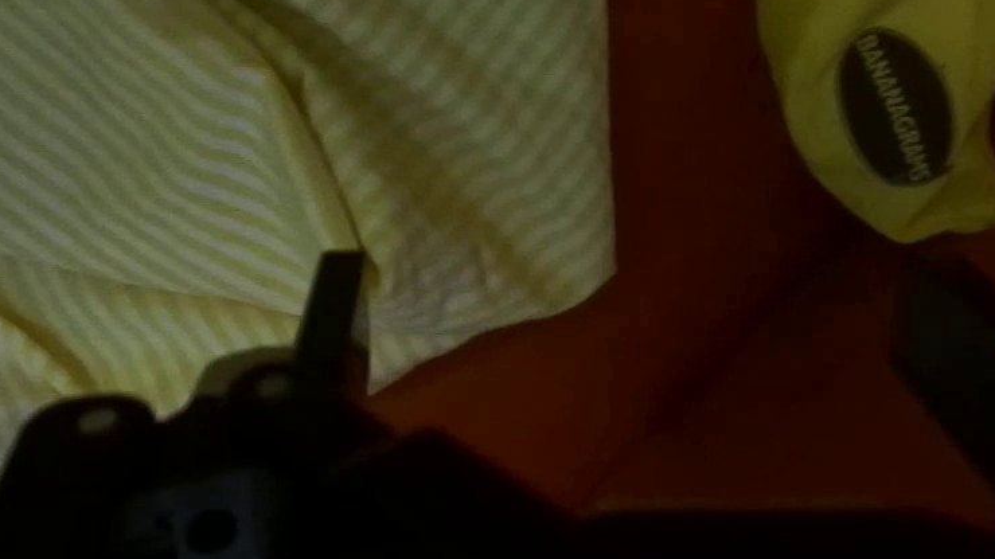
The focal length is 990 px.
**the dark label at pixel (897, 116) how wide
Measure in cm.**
3.1

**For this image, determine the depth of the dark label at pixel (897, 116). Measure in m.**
0.299

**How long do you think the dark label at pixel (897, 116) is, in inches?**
2.0

